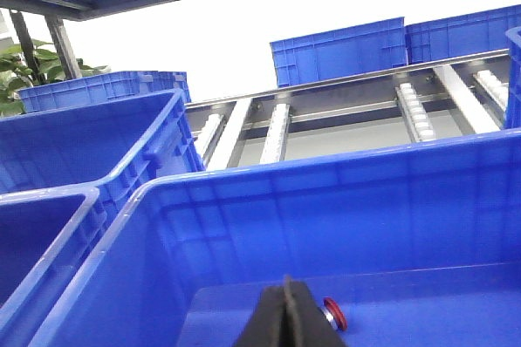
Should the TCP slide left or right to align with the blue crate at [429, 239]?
right

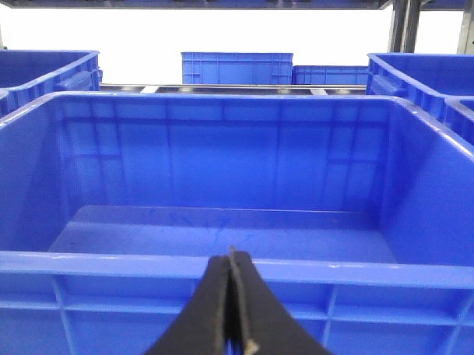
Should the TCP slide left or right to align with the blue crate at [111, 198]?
left

